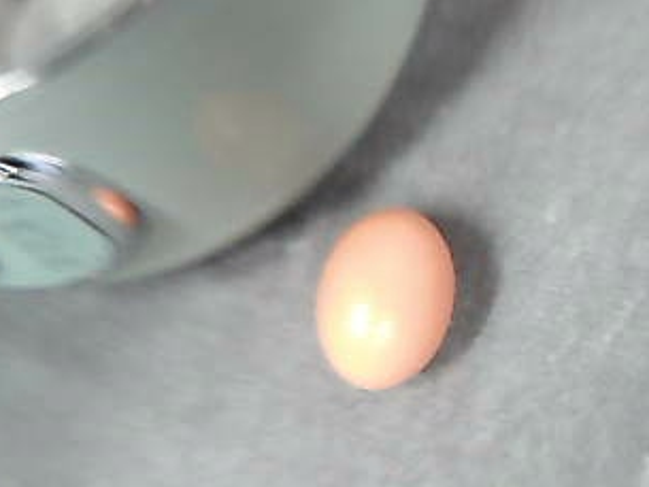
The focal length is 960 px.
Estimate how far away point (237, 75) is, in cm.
25.9
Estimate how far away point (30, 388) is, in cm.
36.0
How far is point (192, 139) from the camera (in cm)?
26.7
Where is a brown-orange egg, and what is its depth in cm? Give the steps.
Pixel: (386, 292)
Edges: (385, 211), (385, 388)
Size in the image = 388 - 211 = 177 px
True size ≈ 5.6 cm
Depth = focal length · true size / size in the image = 960 · 5.6 / 177 = 30.4 cm
